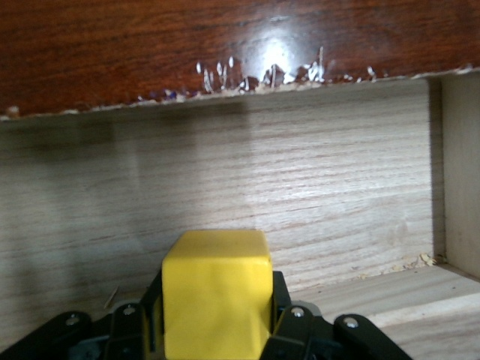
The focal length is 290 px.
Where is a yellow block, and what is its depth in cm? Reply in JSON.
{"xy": [217, 279], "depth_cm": 13.1}
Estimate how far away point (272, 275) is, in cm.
14.7
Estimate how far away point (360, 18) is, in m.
0.092
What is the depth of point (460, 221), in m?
0.188
